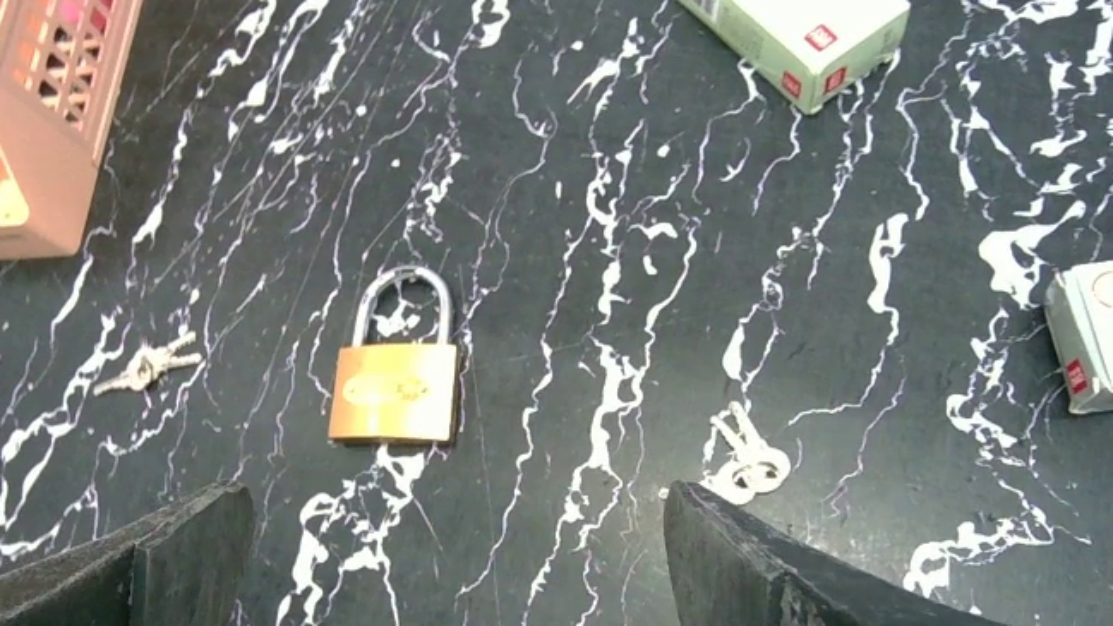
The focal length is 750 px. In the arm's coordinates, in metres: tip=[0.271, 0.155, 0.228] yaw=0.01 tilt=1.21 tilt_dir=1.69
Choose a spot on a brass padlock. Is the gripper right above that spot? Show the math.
Brass padlock: pixel (397, 379)
Where the gripper would land: (598, 585)
Offset right in the image ≈ -0.095 m
Offset up in the image ≈ 0.105 m
Image right, in the arm's axes = (cos(yaw), sin(yaw)) = (cos(0.01), sin(0.01)) = (1.000, 0.010)
Image up, in the arm's axes = (-sin(yaw), cos(yaw)) = (-0.010, 1.000)
Move = offset right × image right + offset up × image up = -0.095 × (1.000, 0.010) + 0.105 × (-0.010, 1.000) = (-0.096, 0.104) m
Target = tip + move = (0.271, 0.155) + (-0.096, 0.104) = (0.175, 0.259) m
Length of the move = √((-0.096)² + 0.104²) = 0.142 m
Lined up (within 0.02 m)? 0.142 ≥ 0.02, so no
